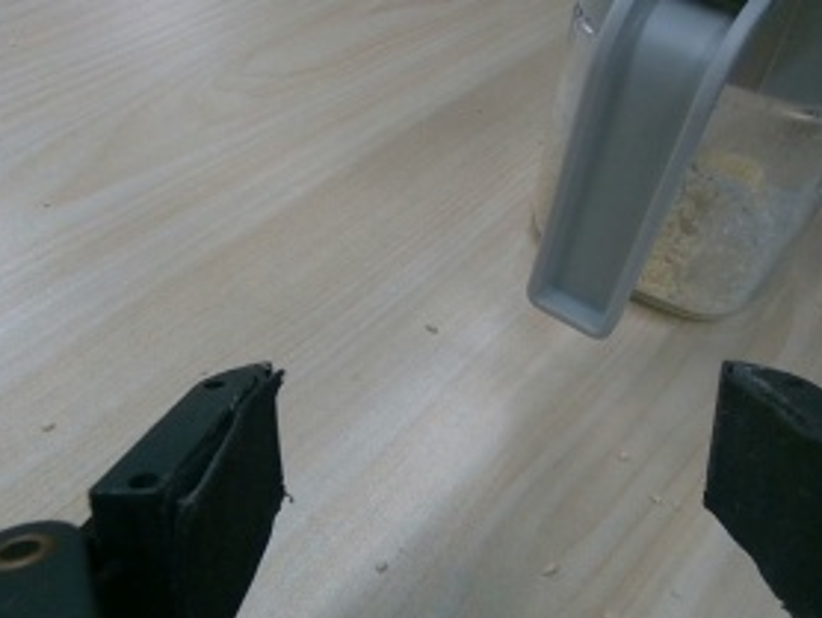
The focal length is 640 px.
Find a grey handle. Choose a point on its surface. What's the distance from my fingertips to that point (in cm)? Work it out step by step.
Where the fingertips would meet: pixel (501, 397), depth ≈ 11.4 cm
Grey handle: pixel (669, 39), depth ≈ 10.8 cm
Forward = object depth - fingertip depth = 10.8 - 11.4 = -0.6 cm
Right of the fingertips ≈ 2.8 cm
Down from the fingertips ≈ -6.1 cm
Distance = √(forward² + right² + down²) = √((-0.6)² + 2.8² + (-6.1)²) = 6.7 cm
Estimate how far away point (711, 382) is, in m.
0.170
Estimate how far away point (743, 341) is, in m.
0.179
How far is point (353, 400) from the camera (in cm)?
16.0
